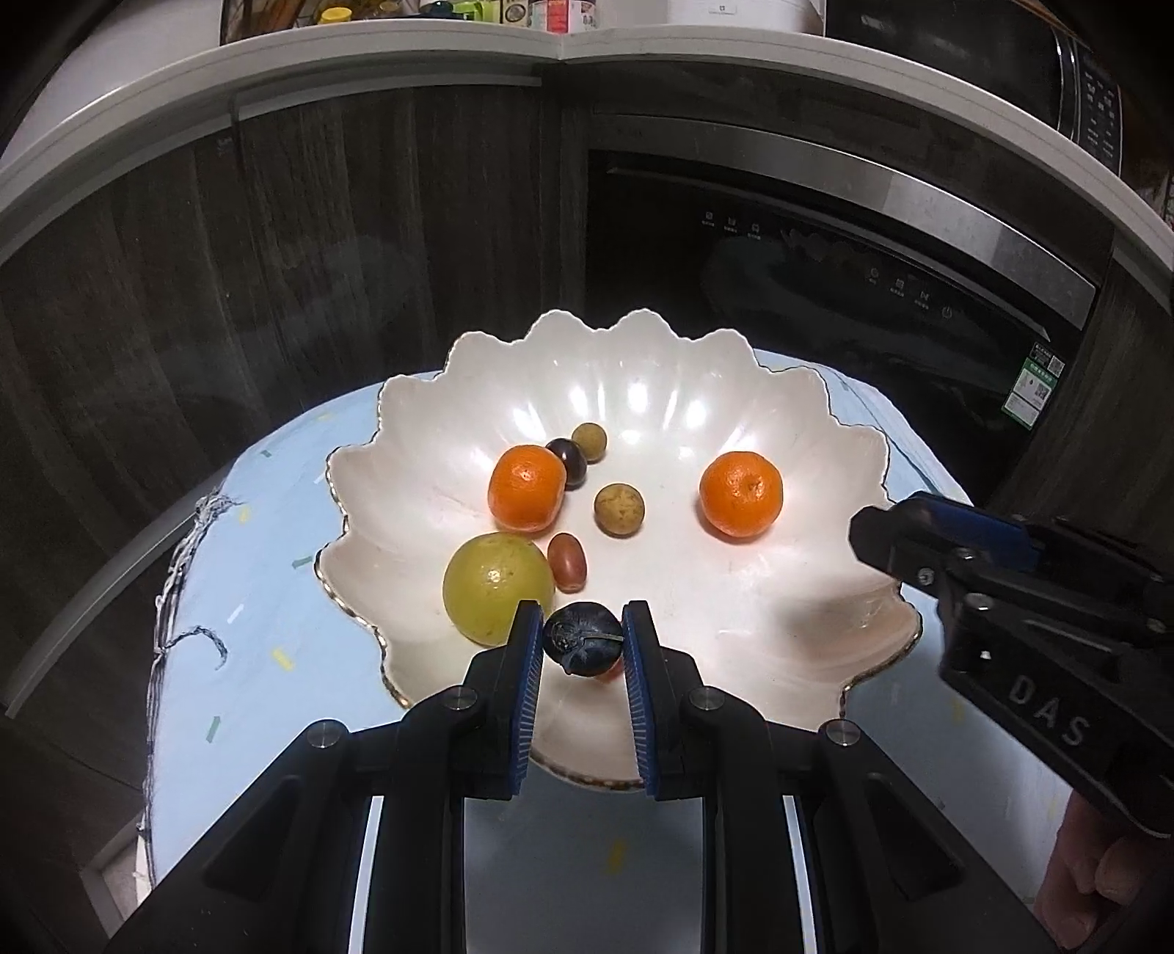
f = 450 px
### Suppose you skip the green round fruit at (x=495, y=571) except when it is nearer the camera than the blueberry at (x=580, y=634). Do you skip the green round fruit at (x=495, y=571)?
Yes

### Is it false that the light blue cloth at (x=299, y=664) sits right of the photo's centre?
Yes

